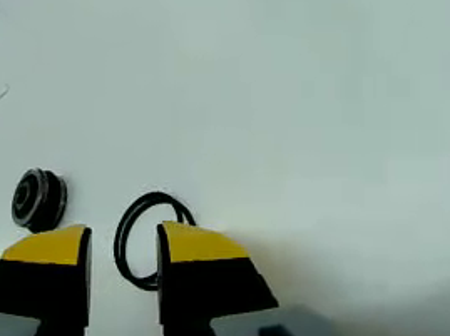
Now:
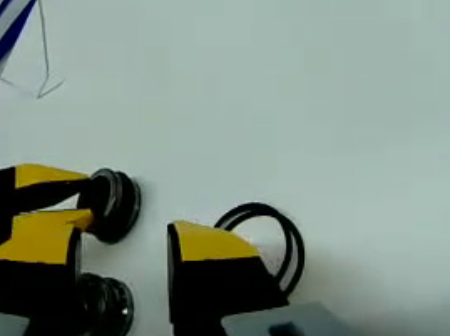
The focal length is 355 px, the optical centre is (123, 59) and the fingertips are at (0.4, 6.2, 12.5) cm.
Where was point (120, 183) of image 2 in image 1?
[47, 180]
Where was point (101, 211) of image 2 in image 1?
[30, 208]
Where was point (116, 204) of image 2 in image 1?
[43, 200]
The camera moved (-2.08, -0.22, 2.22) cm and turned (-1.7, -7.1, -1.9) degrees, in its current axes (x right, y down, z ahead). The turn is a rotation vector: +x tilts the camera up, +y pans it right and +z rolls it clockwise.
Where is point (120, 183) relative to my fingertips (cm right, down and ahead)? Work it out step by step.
Same point in image 1: (47, 180)
Lens distortion: too large to triangulate
Depth ≈ 19.1 cm
Right of the camera ≈ -0.2 cm
Down from the camera ≈ 7.0 cm
Offset = (right, down, depth) − fingertips = (-0.2, 7.0, 19.1) − (0.4, 6.2, 12.5) = (-0.6, 0.8, 6.6) cm
Between the fingers? no
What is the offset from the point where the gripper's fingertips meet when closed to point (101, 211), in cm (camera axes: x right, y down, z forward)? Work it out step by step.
Same point in image 1: (30, 208)
Lens distortion: too large to triangulate
Depth ≈ 18.6 cm
Right of the camera ≈ -1.3 cm
Down from the camera ≈ 8.5 cm
Offset = (right, down, depth) − fingertips = (-1.3, 8.5, 18.6) − (0.4, 6.2, 12.5) = (-1.7, 2.3, 6.1) cm
Between the fingers? no
